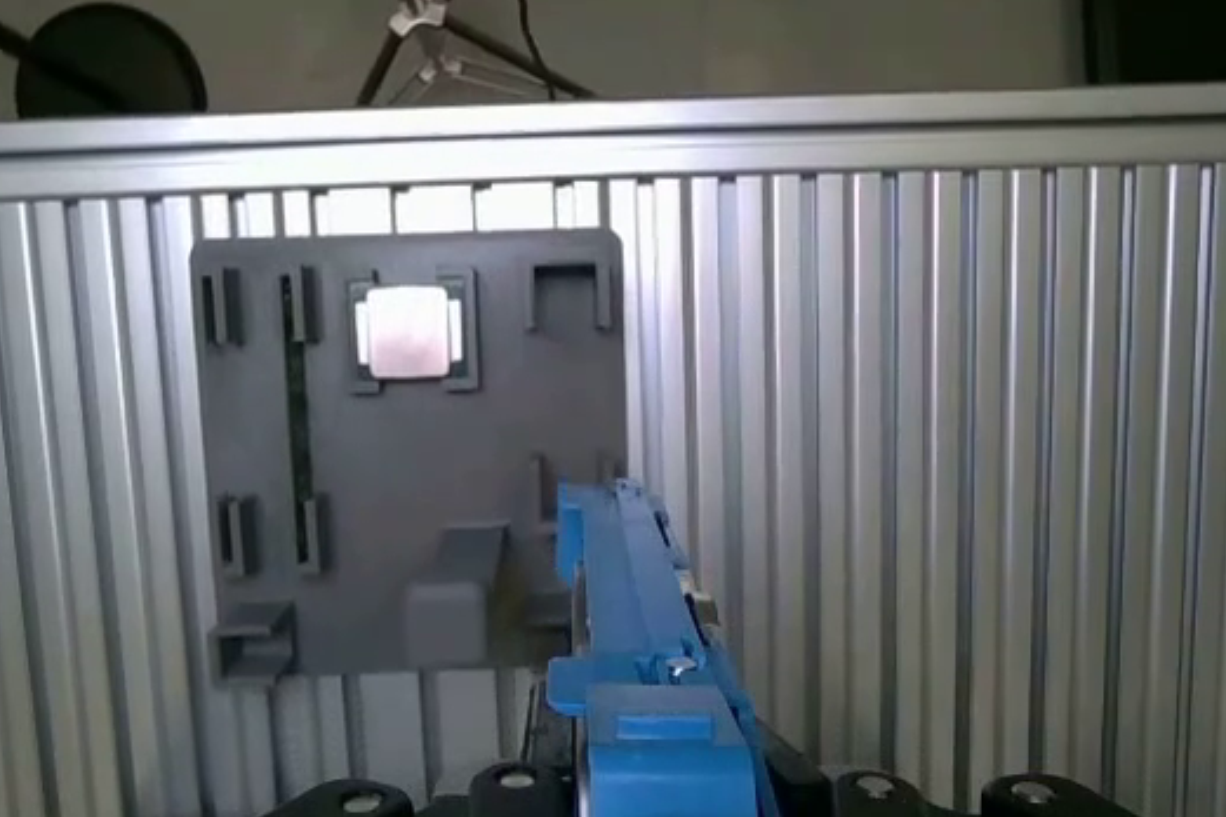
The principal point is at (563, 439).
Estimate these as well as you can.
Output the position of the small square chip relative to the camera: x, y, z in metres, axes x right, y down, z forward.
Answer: (-0.075, -0.052, 0.438)
